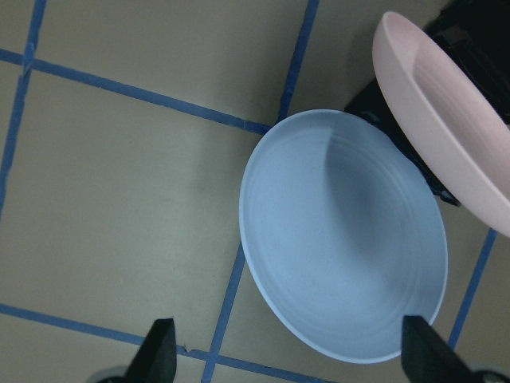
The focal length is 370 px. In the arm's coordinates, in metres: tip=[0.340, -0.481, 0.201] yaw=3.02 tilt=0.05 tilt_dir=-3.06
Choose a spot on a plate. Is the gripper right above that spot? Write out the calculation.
Plate: pixel (340, 223)
Spot straight below the gripper: (264, 246)
Offset right in the image ≈ 0.071 m
Offset up in the image ≈ 0.009 m
Image right, in the arm's axes = (cos(yaw), sin(yaw)) = (cos(3.02), sin(3.02)) = (-0.993, 0.121)
Image up, in the arm's axes = (-sin(yaw), cos(yaw)) = (-0.121, -0.993)
Move = offset right × image right + offset up × image up = 0.071 × (-0.993, 0.121) + 0.009 × (-0.121, -0.993) = (-0.072, 0.000) m
New position = tip + move = (0.340, -0.481) + (-0.072, 0.000) = (0.268, -0.481) m
Length of the move = √((-0.072)² + 0.000²) = 0.072 m
Lined up (within 0.02 m)? 0.072 ≥ 0.02, so no
